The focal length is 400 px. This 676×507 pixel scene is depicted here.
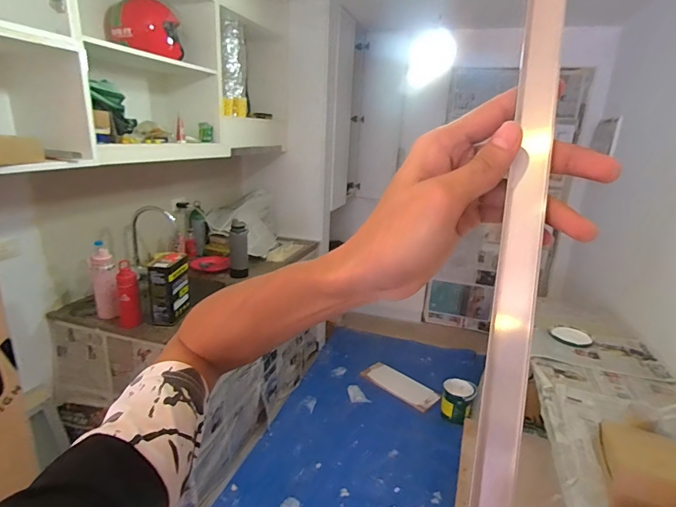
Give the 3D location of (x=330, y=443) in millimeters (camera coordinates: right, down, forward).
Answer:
(-47, 1112, 2328)

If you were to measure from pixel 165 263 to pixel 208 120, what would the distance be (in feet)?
3.170

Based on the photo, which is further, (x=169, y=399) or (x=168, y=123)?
(x=168, y=123)

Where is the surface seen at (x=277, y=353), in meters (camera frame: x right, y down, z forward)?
(-0.390, 0.647, 2.558)

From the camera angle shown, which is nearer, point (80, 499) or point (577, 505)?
point (80, 499)

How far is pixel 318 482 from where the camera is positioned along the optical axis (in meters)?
2.032

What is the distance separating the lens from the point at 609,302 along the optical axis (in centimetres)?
227.9

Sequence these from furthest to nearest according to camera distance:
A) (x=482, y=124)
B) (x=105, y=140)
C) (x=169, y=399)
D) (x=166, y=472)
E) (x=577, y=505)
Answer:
(x=105, y=140)
(x=577, y=505)
(x=169, y=399)
(x=166, y=472)
(x=482, y=124)

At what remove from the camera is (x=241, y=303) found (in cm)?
31.9

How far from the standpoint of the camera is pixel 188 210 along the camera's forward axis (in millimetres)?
2422

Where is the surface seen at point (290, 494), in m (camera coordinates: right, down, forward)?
(-0.234, 1.186, 1.949)

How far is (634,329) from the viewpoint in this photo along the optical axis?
202.3 cm

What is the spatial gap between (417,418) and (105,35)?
265.8 centimetres

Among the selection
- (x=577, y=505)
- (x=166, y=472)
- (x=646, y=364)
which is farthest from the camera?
(x=646, y=364)

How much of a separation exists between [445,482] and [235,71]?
261.9 cm

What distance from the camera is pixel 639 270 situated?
7.046 ft

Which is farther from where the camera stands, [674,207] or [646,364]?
[674,207]

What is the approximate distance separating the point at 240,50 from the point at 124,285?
1761 mm

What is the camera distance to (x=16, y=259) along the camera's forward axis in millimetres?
1513

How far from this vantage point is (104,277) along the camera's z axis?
158.4 centimetres

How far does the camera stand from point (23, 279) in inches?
60.05

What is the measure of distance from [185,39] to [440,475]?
8.481 feet

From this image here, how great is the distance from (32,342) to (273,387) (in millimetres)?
1340
